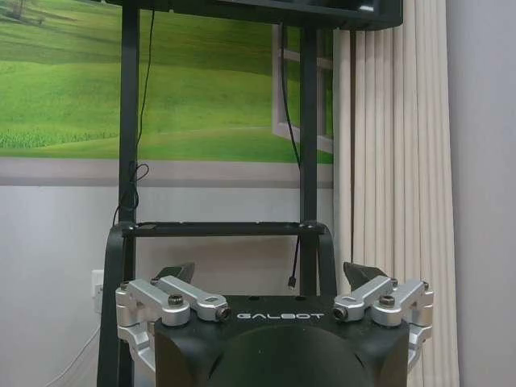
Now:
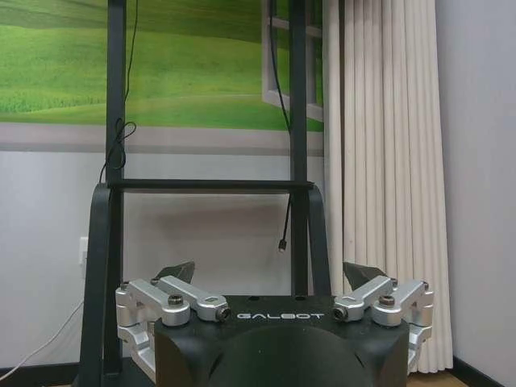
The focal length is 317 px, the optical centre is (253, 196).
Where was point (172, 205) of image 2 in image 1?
[183, 238]
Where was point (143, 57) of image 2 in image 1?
[154, 91]
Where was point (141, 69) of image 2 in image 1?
[153, 103]
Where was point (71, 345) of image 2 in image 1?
[83, 376]
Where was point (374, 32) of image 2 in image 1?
[385, 68]
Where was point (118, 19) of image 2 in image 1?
[131, 59]
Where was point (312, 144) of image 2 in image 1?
[322, 176]
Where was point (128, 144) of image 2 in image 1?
[140, 178]
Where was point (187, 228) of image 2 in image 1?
[198, 261]
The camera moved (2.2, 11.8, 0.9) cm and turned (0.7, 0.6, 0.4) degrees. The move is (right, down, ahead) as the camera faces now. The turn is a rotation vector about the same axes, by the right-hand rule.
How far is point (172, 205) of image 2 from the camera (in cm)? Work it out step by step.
In image 1: (183, 238)
Lens distortion: small
Corrected for the turn = (183, 238) rotated by (-0.7, -0.6, -0.4) degrees = (180, 243)
Disparity in y = 243 - 205 = 38 px
Pixels from centre = 243 - 196 = 47 px
Depth = (focal length * move down - pixels from centre * move ahead) / disparity = (317 * 11.8 - 47 * 0.9) / 38 = (3740.6 - 42.3) / 38 = 3698.3 / 38 = 97.3 cm
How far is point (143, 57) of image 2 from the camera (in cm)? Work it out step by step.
In image 1: (154, 91)
Lens distortion: small
Corrected for the turn = (154, 91) rotated by (-0.7, -0.6, -0.4) degrees = (150, 96)
Disparity in y = 96 - 57 = 39 px
Pixels from centre = 96 - 196 = -100 px
Depth = (focal length * move down - pixels from centre * move ahead) / disparity = (317 * 11.8 - (-100) * 0.9) / 39 = (3740.6 - (-90)) / 39 = 3830.6 / 39 = 98.2 cm
